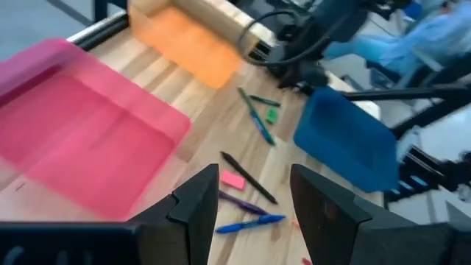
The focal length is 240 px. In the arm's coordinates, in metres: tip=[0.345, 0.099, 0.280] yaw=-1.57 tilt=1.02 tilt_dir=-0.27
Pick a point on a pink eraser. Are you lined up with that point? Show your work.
Pink eraser: at (231, 179)
Going straight down, the gripper lands at: (161, 261)
Offset right in the image ~ 0.101 m
Offset up in the image ~ 0.139 m
Image right, in the arm's axes = (cos(yaw), sin(yaw)) = (cos(-1.57), sin(-1.57)) = (0.001, -1.000)
Image up, in the arm's axes = (-sin(yaw), cos(yaw)) = (1.000, 0.001)
Move = offset right * image right + offset up * image up = 0.101 * (0.001, -1.000) + 0.139 * (1.000, 0.001) = (0.139, -0.101) m
Goal = tip + move = (0.345, 0.099) + (0.139, -0.101) = (0.484, -0.002) m
Length of the move = sqrt(0.139**2 + (-0.101)**2) = 0.172 m
Lined up (within 0.02 m)? 0.172 >= 0.02, so no
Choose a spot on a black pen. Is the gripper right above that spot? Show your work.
Black pen: at (226, 155)
Going straight down, the gripper lands at: (161, 261)
Offset right in the image ~ 0.089 m
Offset up in the image ~ 0.188 m
Image right, in the arm's axes = (cos(yaw), sin(yaw)) = (cos(-1.57), sin(-1.57)) = (0.001, -1.000)
Image up, in the arm's axes = (-sin(yaw), cos(yaw)) = (1.000, 0.001)
Move = offset right * image right + offset up * image up = 0.089 * (0.001, -1.000) + 0.188 * (1.000, 0.001) = (0.188, -0.089) m
Goal = tip + move = (0.345, 0.099) + (0.188, -0.089) = (0.533, 0.010) m
Length of the move = sqrt(0.188**2 + (-0.089)**2) = 0.208 m
Lined up (within 0.02 m)? 0.208 >= 0.02, so no
